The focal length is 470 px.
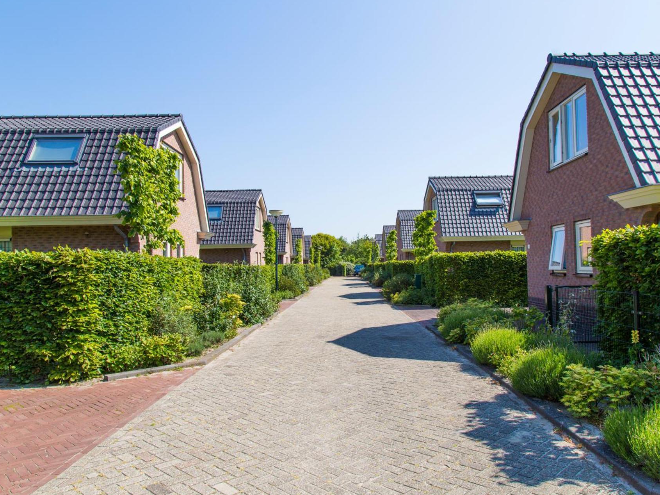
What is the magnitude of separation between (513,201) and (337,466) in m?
12.4

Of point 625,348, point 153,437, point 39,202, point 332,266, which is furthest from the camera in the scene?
point 332,266

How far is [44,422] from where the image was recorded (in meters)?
5.73

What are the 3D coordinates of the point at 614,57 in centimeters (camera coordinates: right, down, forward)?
(701, -466, 1135)

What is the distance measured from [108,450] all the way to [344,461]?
2387 millimetres

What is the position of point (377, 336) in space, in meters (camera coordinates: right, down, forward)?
(1.19, 2.21, 11.68)

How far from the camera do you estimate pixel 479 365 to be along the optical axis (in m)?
7.90

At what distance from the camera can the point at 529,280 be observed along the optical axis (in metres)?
14.3

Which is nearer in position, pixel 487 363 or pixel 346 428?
pixel 346 428

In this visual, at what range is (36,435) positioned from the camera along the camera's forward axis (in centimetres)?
532

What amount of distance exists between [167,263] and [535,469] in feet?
26.8

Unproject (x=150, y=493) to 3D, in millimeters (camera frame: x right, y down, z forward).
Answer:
(-1436, 1973, 3854)

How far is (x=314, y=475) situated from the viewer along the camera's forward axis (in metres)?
4.06

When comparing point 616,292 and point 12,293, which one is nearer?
point 616,292

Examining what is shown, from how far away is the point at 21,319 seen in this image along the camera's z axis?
743 cm

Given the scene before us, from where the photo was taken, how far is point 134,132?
14.5 m

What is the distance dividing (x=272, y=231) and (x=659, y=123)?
24996 millimetres

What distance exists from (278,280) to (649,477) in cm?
2328

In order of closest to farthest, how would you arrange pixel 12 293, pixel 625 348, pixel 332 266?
1. pixel 625 348
2. pixel 12 293
3. pixel 332 266

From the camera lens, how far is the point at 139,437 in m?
5.14

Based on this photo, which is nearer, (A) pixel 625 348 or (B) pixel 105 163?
(A) pixel 625 348

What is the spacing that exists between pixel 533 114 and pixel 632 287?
8348 mm

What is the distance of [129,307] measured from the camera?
8352mm
